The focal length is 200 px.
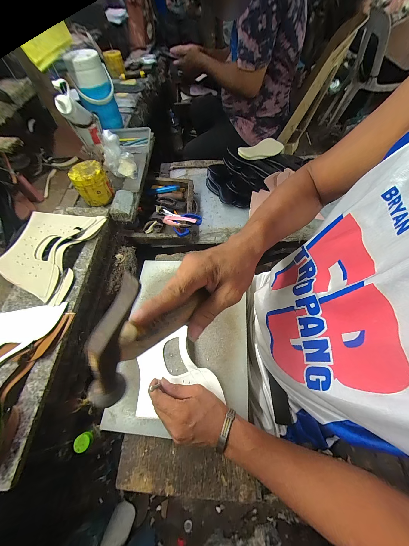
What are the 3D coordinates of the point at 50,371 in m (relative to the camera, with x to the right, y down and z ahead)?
(-0.284, 0.182, 0.364)

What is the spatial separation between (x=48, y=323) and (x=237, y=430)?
1.306ft

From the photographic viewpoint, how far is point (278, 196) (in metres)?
0.334

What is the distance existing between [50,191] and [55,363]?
542mm

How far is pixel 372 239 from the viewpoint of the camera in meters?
0.218

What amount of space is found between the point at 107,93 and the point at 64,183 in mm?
349

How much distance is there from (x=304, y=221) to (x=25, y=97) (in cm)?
83.7

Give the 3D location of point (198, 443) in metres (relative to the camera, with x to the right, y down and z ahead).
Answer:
(-0.010, 0.268, 0.309)

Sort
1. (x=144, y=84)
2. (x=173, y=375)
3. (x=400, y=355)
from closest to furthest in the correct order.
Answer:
(x=400, y=355)
(x=173, y=375)
(x=144, y=84)

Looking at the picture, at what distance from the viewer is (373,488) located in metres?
0.230

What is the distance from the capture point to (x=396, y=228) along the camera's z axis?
190 mm

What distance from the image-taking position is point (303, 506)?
0.790ft

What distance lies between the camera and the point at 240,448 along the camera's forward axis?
0.966 feet

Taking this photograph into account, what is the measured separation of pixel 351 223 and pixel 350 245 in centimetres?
2.7

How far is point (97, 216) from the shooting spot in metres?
0.520

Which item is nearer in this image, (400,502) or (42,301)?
(400,502)

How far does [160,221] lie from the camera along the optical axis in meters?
0.673

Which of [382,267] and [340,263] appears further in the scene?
[340,263]

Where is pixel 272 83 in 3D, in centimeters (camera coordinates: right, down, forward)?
(29.2, -81.0, 83.9)

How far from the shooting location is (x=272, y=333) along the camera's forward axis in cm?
35.5

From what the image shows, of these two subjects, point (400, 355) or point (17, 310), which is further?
point (17, 310)

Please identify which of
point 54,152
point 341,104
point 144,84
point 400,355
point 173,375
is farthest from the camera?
point 341,104

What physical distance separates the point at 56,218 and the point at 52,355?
0.332 m
